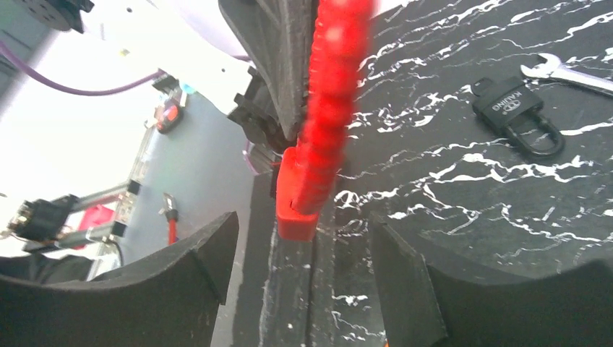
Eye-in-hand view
the wrench near (550,70) L/R of the jaws = right
the black padlock near (505,101) L/R of the jaws = right
the wrench near (550,70) offset from fingertips along pointing direction = 245 millimetres
the black padlock near (505,101) distance along gripper axis = 208 millimetres
